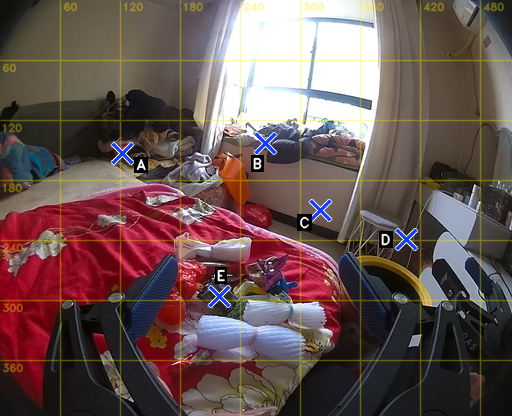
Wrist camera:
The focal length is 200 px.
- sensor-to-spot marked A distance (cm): 139
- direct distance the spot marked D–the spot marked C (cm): 82
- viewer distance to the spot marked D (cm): 124
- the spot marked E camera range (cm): 28
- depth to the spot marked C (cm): 168
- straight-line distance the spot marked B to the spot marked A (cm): 132
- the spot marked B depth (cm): 178
